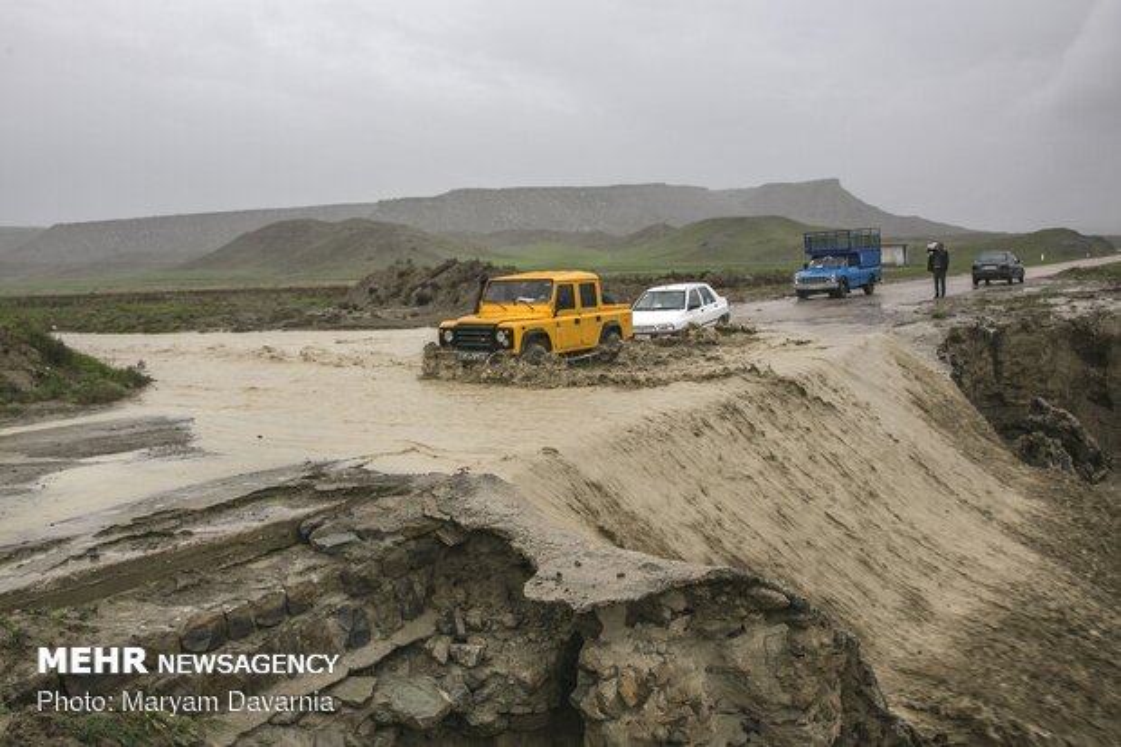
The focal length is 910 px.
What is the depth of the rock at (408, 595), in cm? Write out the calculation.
Opposite edges: (409, 576), (409, 620)
True size ~ 30.3 cm
Size in the image = 620 - 576 = 44 px
Distance = focal length * true size / size in the image = 910 * 30.3 / 44 = 626.7 cm
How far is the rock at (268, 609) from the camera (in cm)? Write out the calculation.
Opposite edges: (270, 592), (270, 627)
True size ~ 21.0 cm
Size in the image = 627 - 592 = 35 px
Distance = focal length * true size / size in the image = 910 * 21.0 / 35 = 546.0 cm
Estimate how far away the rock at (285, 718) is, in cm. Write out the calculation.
Opposite edges: (270, 719), (303, 717)
True size ~ 18.3 cm
Size in the image = sqrt((303 - 270)**2 + (719 - 717)**2) = 33 px
Distance = focal length * true size / size in the image = 910 * 18.3 / 33 = 504.6 cm
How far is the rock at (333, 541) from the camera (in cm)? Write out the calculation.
Opposite edges: (313, 547), (357, 535)
True size ~ 32.2 cm
Size in the image = sqrt((357 - 313)**2 + (547 - 535)**2) = 46 px
Distance = focal length * true size / size in the image = 910 * 32.2 / 46 = 637.0 cm
